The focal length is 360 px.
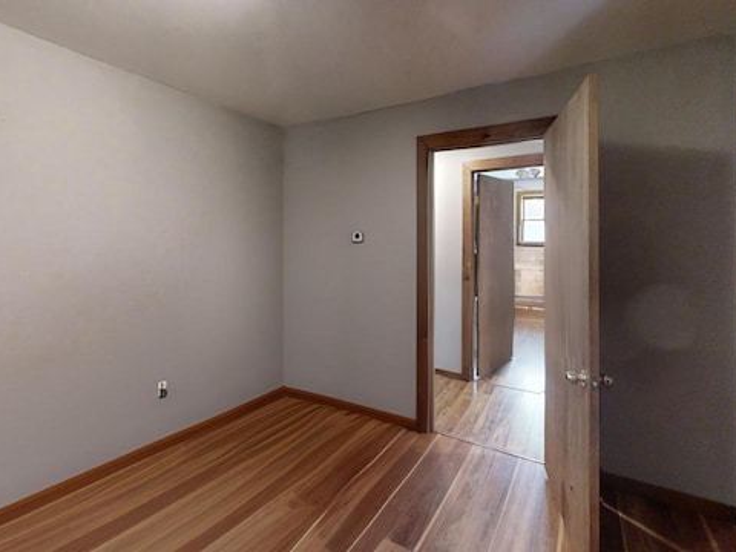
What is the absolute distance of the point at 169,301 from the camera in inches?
98.5

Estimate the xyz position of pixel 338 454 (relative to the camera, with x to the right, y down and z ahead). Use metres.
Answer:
(-0.18, 1.15, 2.35)

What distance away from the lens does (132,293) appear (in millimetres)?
2309

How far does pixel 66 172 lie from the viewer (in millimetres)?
2016

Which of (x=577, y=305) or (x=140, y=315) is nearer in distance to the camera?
(x=577, y=305)

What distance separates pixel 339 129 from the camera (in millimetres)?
2932

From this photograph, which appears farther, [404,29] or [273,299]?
[273,299]

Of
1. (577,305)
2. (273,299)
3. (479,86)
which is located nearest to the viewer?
(577,305)

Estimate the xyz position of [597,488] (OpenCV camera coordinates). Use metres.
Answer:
(0.82, 0.76, 1.26)

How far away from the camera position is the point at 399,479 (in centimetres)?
208

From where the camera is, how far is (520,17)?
5.23ft

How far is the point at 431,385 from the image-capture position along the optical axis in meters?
2.62

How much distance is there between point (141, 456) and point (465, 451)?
2044 millimetres

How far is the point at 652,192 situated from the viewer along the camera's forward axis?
1786 mm

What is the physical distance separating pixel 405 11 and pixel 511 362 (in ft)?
12.1

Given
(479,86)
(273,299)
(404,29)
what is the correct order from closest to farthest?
(404,29) < (479,86) < (273,299)

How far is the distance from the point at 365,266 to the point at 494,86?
1507mm

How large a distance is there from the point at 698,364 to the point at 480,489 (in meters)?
1.27

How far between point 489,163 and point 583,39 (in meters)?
1.61

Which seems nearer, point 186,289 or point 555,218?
point 555,218

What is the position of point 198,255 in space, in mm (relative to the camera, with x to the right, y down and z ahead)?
(-1198, -148, 2666)

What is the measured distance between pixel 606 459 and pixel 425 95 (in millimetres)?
2470

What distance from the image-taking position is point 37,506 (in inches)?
75.9
